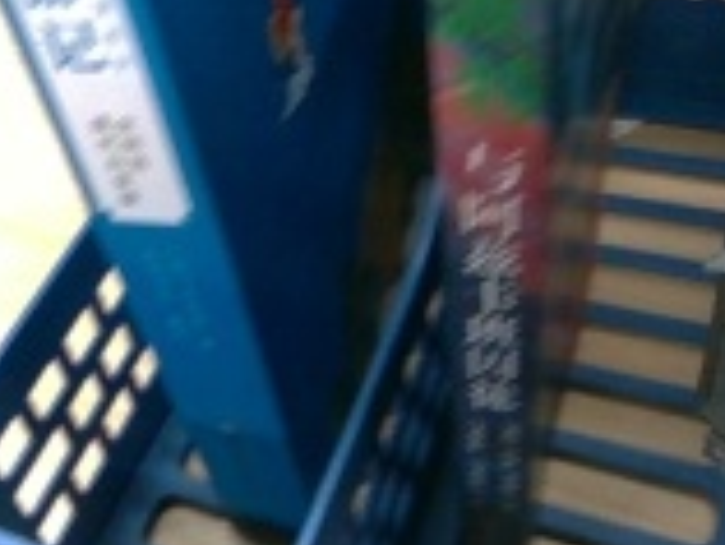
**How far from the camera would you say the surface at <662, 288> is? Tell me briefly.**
Approximately 12.9 in.

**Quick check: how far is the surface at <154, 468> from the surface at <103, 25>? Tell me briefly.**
Somewhere around 6.7 in.

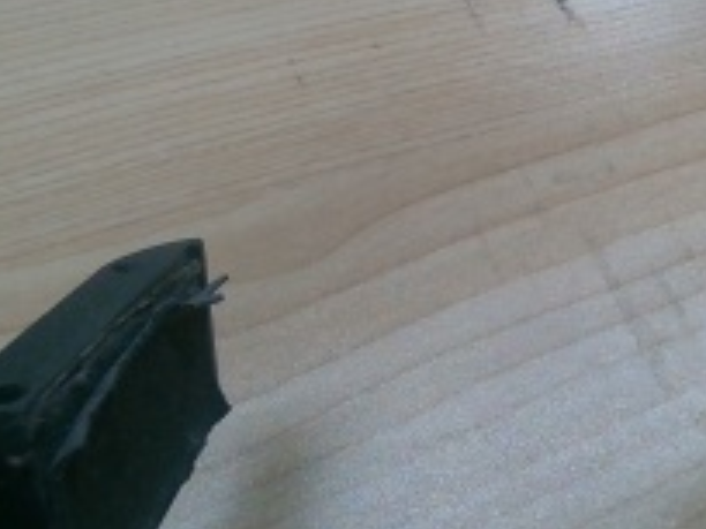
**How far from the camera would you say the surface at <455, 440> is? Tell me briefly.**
Approximately 4.7 in.

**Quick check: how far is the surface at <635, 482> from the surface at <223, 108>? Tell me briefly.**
Somewhere around 4.2 in.

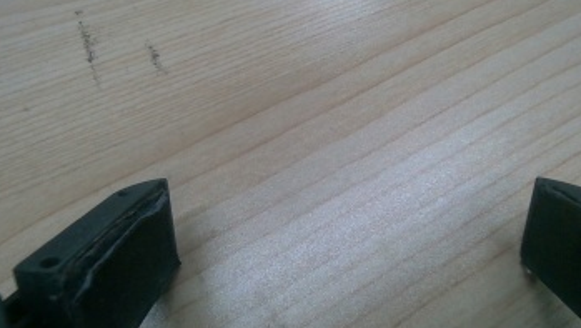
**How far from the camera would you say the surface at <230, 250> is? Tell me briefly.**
Approximately 3.9 in.

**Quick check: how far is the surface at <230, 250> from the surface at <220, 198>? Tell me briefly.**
Somewhere around 0.6 in.

